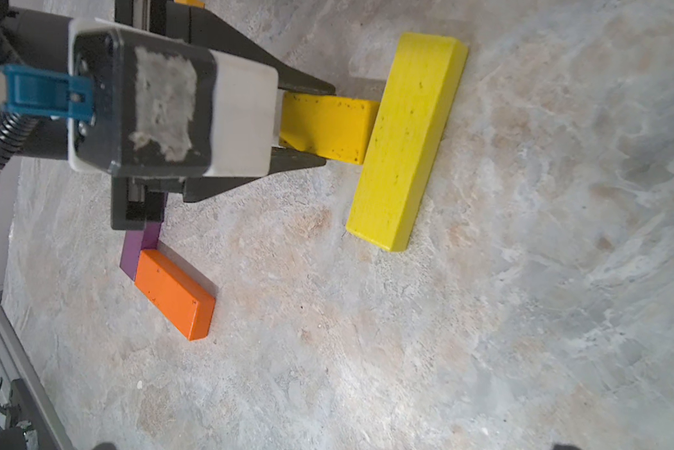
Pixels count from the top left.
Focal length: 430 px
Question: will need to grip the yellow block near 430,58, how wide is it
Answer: 0.032 m, roughly.

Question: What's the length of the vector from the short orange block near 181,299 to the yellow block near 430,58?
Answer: About 0.227 m apart.

